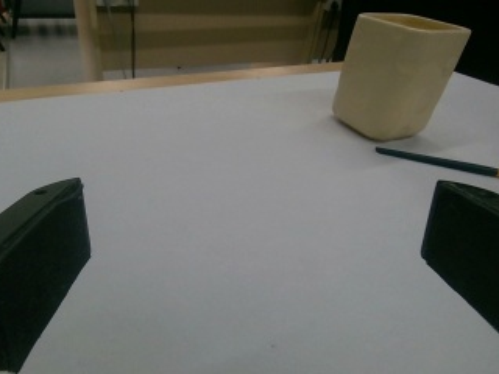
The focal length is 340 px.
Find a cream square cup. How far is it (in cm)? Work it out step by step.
Position in the image: (401, 72)
Opposite edges: (345, 59), (442, 91)
Size in the image = sqrt((442 - 345)^2 + (91 - 59)^2) = 102 px
Physical size ≈ 10.1 cm
Depth = focal length * physical size / size in the image = 340 * 10.1 / 102 = 33.7 cm
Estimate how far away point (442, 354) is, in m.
0.172
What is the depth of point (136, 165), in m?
0.289
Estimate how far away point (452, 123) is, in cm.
41.5
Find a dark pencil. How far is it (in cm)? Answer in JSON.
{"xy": [459, 164], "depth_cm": 32.3}
